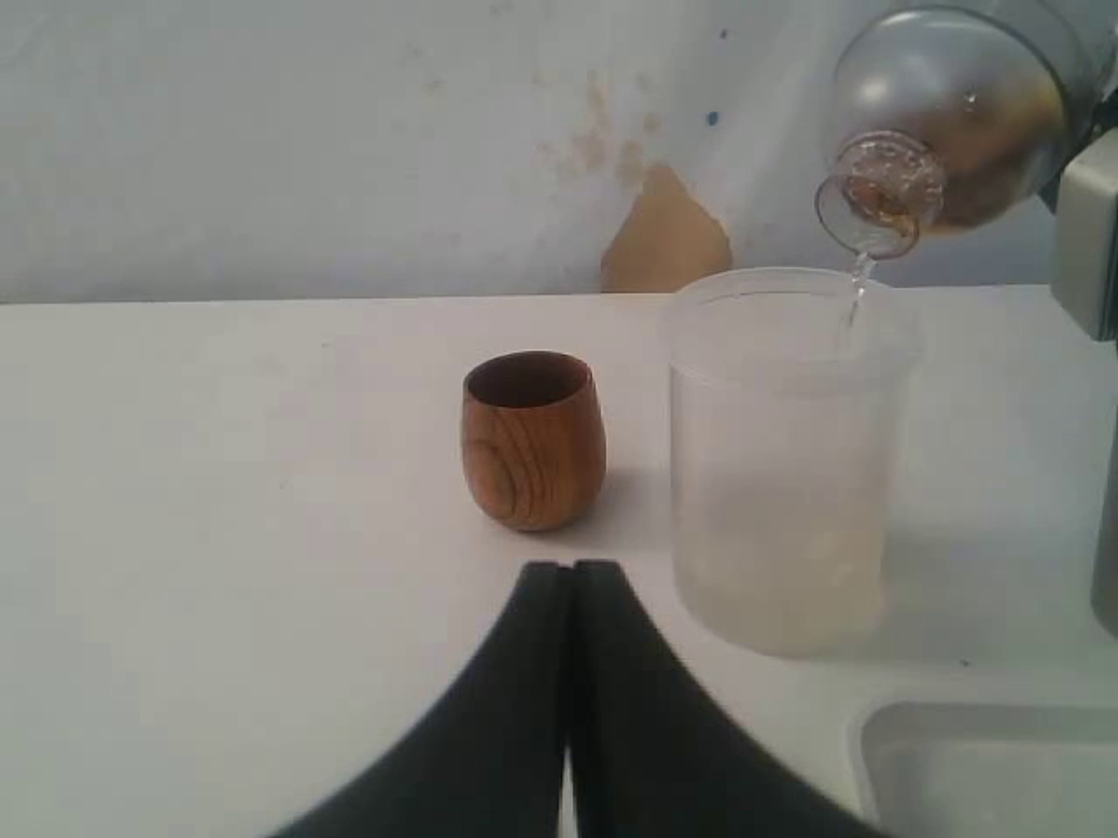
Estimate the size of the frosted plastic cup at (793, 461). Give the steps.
True span: about 16.3 cm
Edge pixels: (793, 269), (793, 655)
Span in pixels = 655 - 269 = 386 px
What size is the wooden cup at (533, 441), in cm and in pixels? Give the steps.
True span: about 9.2 cm
Edge pixels: (533, 351), (533, 531)
Span in pixels = 531 - 351 = 180 px
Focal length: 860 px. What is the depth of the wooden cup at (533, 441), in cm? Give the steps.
Depth = focal length * true span / span in pixels = 860 * 9.2 / 180 = 44.0 cm
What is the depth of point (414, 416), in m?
0.554
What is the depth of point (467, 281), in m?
0.753
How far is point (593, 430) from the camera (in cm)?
41.9
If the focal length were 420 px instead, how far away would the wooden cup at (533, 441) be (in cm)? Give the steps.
Depth = focal length * true span / span in pixels = 420 * 9.2 / 180 = 21.5 cm
